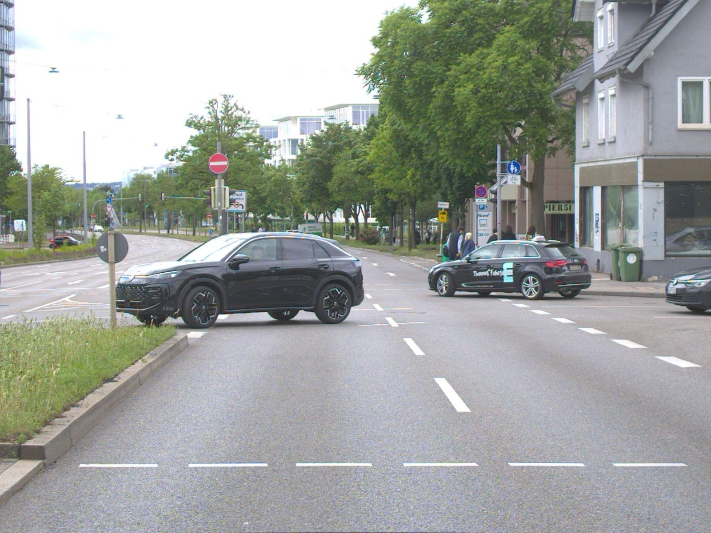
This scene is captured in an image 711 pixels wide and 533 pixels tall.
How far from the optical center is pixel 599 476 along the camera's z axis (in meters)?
9.75

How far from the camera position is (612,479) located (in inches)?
385

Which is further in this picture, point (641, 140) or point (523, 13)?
point (523, 13)

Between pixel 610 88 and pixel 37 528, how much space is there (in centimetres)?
4456

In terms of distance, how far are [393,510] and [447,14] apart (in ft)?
178

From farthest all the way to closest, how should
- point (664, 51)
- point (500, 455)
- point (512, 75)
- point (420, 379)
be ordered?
point (512, 75), point (664, 51), point (420, 379), point (500, 455)

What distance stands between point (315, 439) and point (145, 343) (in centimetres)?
621

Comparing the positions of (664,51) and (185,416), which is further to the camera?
(664,51)

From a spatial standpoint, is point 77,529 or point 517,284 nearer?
point 77,529

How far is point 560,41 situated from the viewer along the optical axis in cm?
5952

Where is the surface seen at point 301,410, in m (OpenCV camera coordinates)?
(-0.47, 1.23, 13.16)

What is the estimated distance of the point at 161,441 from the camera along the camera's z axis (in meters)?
11.2

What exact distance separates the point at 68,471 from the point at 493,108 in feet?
162

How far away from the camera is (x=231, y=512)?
27.8 feet

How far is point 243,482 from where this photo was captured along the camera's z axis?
9.51 metres

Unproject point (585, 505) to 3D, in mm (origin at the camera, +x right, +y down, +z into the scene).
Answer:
(1328, 1374, 8818)

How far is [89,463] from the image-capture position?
10.1 m

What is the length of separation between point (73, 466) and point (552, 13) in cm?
5117

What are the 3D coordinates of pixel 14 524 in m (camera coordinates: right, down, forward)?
(-1.80, 1.36, 8.04)

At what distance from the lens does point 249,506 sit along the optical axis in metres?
8.62

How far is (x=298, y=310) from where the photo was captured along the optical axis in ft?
83.9

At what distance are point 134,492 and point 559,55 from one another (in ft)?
171

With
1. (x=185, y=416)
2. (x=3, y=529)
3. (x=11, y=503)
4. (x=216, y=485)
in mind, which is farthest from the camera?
(x=185, y=416)
